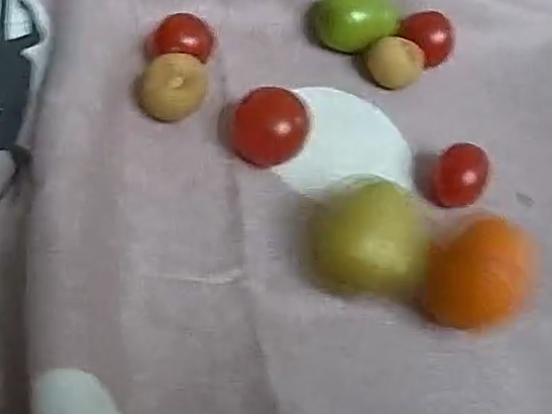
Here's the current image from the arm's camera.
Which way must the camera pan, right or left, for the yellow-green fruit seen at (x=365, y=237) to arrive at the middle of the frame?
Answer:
Right
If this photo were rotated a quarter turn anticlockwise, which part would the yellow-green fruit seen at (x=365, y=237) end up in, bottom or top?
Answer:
Top
